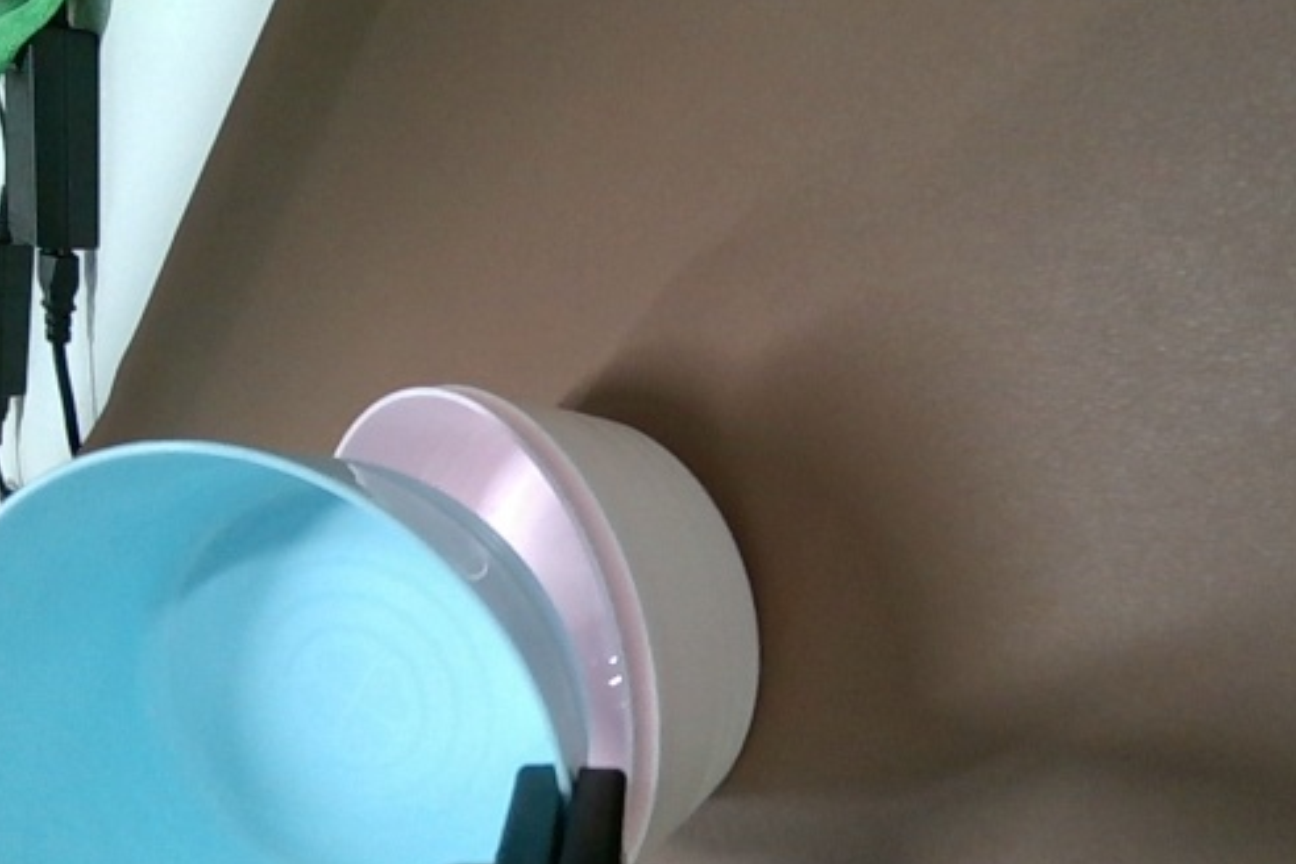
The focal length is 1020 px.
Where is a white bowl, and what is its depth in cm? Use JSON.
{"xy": [622, 536], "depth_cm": 19.1}
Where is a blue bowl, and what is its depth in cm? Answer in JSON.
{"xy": [230, 680], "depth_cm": 20.3}
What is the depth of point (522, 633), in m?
0.15
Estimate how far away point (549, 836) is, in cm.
13.6
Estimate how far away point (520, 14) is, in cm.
26.8
